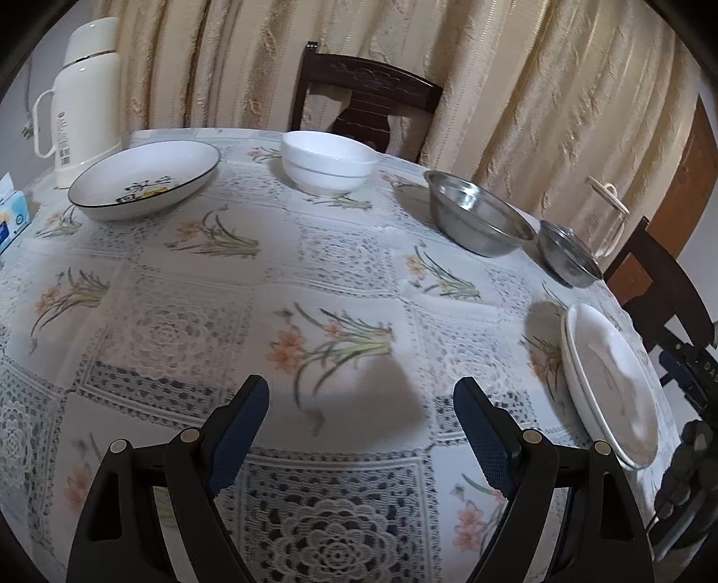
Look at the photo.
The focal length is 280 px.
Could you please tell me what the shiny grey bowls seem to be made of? Metal, probably stainless steel
If you stretched a string from the smaller steel bowl at 568,256 straight to the table at 314,278, how long would it be in millimeters? No need to be exact. Number only. 349
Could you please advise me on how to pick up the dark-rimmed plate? Grip the rim gently, keep it level
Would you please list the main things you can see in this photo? There are plates, bowls, a white jug-like flask, a blue and white pack, a covered table, dark chairs and curtains.
